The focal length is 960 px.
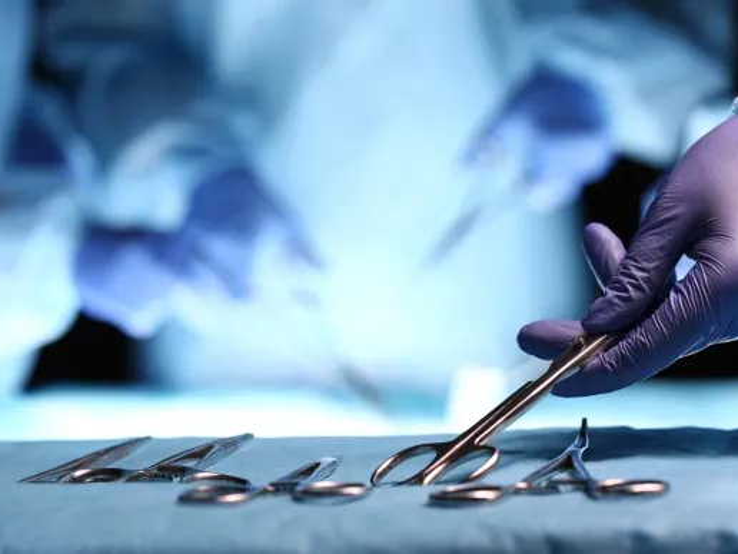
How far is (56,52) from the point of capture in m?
1.76

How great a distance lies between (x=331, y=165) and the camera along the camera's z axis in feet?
5.80

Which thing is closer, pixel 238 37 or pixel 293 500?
pixel 293 500

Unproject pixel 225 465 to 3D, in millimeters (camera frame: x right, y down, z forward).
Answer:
(-95, 125, 639)

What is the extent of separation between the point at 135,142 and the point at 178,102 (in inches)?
4.2

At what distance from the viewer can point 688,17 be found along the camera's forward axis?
5.59 feet

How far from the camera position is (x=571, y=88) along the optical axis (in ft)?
5.59

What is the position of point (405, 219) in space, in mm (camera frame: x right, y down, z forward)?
(66, -104, 1749)

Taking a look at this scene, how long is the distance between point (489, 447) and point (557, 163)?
117 centimetres

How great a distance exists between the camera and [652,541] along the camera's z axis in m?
0.43

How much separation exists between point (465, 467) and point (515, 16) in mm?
1284

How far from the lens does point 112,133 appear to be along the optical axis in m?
1.77

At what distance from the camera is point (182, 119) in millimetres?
1749

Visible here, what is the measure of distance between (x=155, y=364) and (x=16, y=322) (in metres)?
0.27

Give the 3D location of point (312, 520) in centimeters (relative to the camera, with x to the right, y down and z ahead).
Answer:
(-3, 12, 47)

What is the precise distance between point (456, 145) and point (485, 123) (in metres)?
0.06

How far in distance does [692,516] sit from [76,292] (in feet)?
4.67

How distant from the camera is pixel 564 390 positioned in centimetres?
65

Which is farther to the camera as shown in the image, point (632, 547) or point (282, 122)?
point (282, 122)

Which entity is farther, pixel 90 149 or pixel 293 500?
pixel 90 149

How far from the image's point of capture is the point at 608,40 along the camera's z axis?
1.69 m
